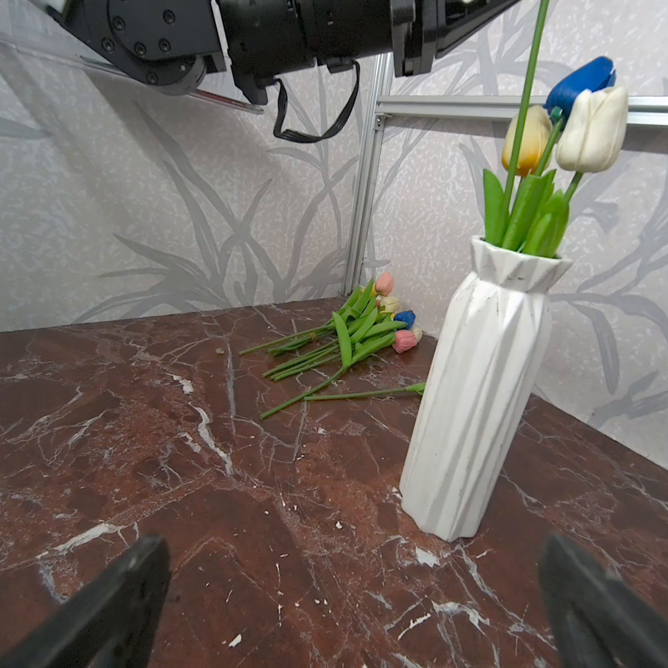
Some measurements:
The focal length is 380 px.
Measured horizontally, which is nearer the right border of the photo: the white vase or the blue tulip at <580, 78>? the blue tulip
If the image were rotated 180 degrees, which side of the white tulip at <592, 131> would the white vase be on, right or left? right
